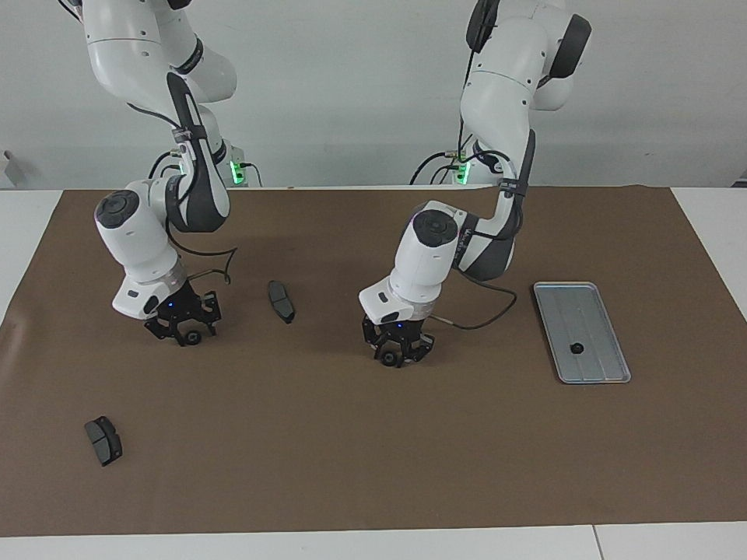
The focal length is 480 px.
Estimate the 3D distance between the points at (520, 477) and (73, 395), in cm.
83.3
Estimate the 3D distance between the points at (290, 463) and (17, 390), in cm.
54.2
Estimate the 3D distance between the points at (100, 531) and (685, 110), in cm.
226.5
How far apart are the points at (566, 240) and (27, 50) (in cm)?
174.0
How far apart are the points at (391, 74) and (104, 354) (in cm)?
129.3
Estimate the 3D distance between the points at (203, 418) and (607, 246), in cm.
97.9
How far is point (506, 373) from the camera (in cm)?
94.6
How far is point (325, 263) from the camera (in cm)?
110.2
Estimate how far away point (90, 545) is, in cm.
76.4
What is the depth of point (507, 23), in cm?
74.5
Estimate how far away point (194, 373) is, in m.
0.933
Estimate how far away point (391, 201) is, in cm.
122.5
